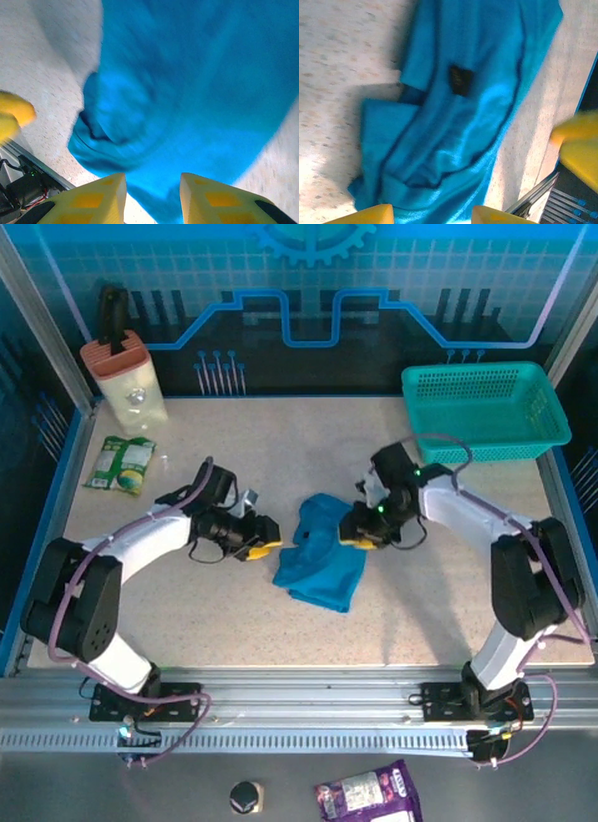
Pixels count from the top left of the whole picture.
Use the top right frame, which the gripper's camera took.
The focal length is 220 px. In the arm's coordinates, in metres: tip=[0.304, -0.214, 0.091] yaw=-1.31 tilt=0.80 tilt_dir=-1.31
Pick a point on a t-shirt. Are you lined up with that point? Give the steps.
T-shirt: at (457, 113)
Spot straight below the gripper: (343, 148)
Gap right in the picture ≈ 0.062 m
Gap up in the picture ≈ 0.019 m
Picture right, in the arm's axes = (cos(yaw), sin(yaw)) = (cos(-1.31), sin(-1.31)) = (0.258, -0.966)
Picture up, in the arm's axes = (-sin(yaw), cos(yaw)) = (0.966, 0.258)
Move = gap right · picture right + gap up · picture up = 0.062 · (0.258, -0.966) + 0.019 · (0.966, 0.258) = (0.034, -0.055) m
Target = tip + move = (0.304, -0.214) + (0.034, -0.055) = (0.338, -0.269) m
Length of the move = √(0.034² + (-0.055)²) = 0.065 m
Lined up (within 0.02 m)? 0.065 ≥ 0.02, so no
